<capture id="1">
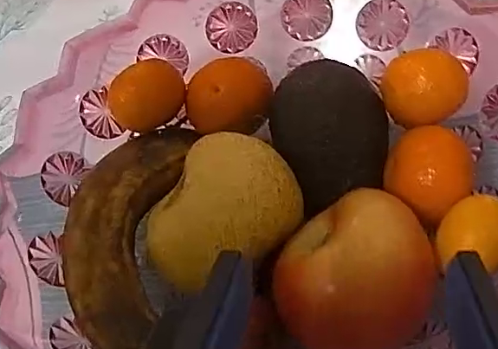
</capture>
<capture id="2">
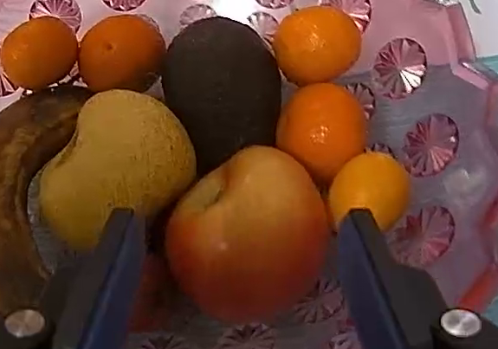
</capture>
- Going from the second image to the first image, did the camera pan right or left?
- Left
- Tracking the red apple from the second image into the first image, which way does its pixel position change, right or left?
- Right
